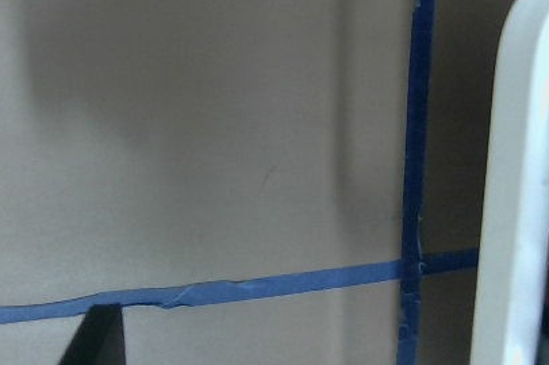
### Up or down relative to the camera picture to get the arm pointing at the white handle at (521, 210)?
up

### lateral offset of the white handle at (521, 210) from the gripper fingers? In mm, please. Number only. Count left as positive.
-53

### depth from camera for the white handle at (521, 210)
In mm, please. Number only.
158

